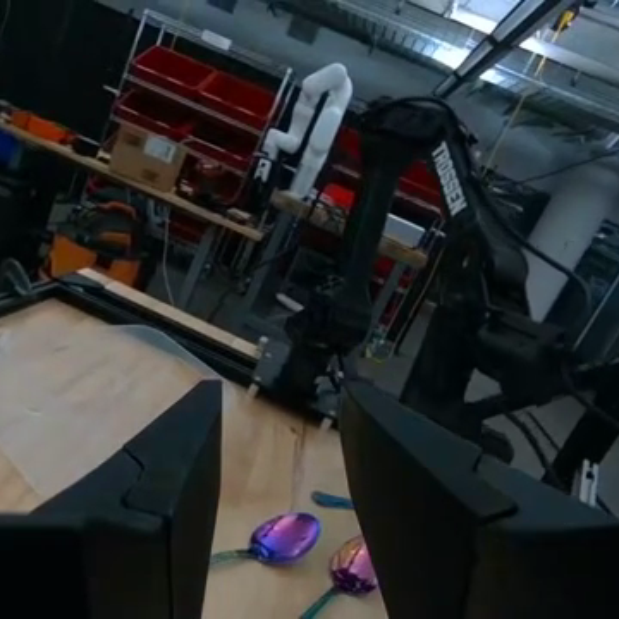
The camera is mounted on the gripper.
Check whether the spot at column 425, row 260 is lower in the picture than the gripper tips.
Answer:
No.
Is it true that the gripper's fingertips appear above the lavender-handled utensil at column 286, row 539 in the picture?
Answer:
Yes.
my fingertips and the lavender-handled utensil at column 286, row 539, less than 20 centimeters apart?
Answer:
No.
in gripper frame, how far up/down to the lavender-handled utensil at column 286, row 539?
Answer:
Down by 27.6 centimeters.
